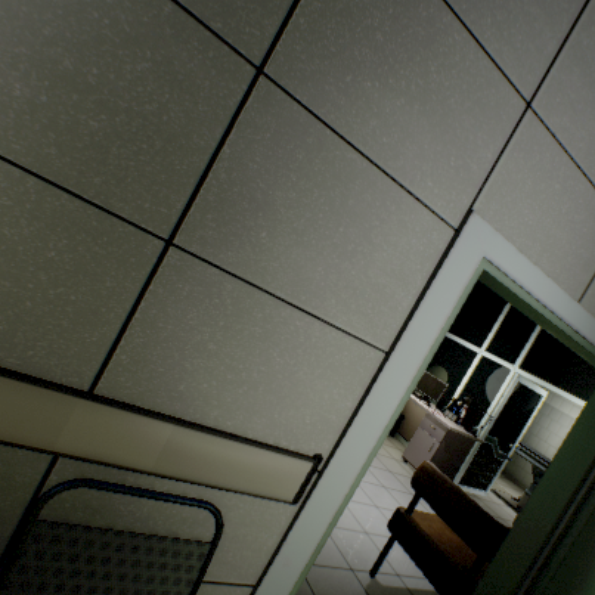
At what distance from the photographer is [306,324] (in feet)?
4.86

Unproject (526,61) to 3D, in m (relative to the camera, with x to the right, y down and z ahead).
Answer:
(0.76, -0.77, 1.54)

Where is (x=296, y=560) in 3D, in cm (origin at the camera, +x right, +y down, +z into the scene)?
(0, 98, 170)

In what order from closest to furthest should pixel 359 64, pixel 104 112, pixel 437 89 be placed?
1. pixel 104 112
2. pixel 359 64
3. pixel 437 89

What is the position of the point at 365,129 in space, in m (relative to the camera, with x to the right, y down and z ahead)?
(0.20, -0.48, 1.39)

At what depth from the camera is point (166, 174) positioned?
4.02ft

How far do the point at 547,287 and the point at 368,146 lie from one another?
3.27 feet

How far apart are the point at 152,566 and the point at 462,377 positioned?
6800 millimetres

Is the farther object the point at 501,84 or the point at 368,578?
the point at 368,578

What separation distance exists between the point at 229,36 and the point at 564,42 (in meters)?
1.15

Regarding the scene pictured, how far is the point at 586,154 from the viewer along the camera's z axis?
1.75m

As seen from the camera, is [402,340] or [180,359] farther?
[402,340]

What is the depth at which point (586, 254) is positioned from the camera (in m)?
1.91

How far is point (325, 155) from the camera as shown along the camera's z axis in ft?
4.47

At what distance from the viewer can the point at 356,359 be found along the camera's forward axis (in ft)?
5.22

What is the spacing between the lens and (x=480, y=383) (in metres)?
7.07

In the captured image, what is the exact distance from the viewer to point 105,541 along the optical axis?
4.36 feet

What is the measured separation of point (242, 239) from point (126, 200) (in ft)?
0.98

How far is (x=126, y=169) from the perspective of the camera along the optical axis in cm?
119

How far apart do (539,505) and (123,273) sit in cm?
256

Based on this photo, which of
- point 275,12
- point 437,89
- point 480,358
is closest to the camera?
point 275,12

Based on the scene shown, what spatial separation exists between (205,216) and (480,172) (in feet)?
3.07

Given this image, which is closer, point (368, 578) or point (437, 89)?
point (437, 89)
